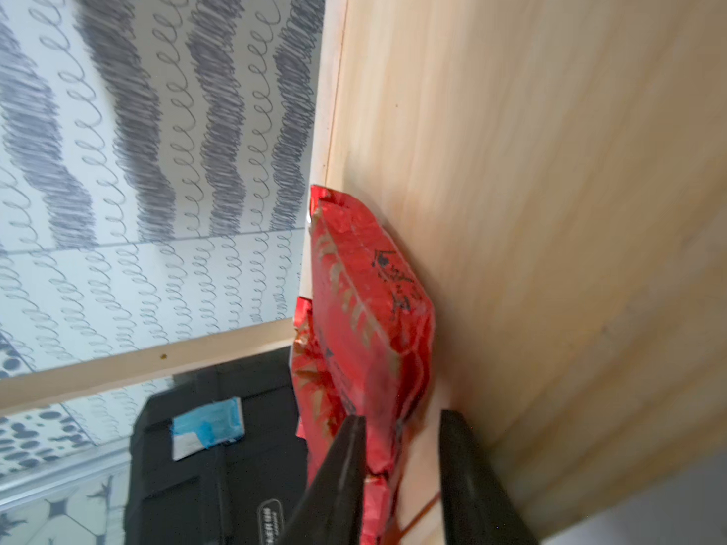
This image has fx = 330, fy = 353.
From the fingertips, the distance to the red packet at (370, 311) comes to 36 mm.
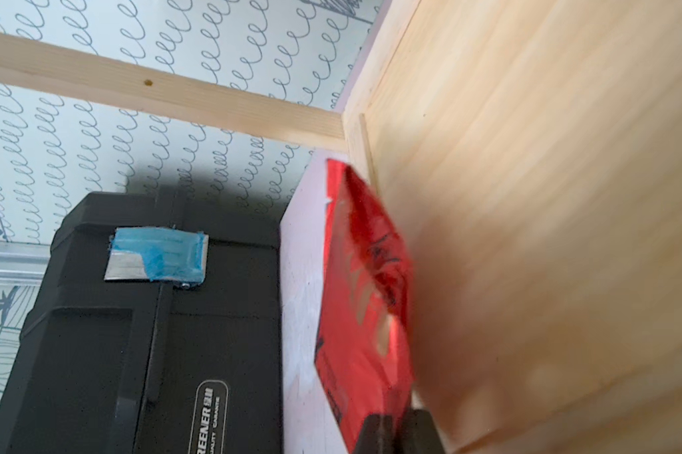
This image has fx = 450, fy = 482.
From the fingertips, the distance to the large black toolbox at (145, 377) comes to 284 mm.
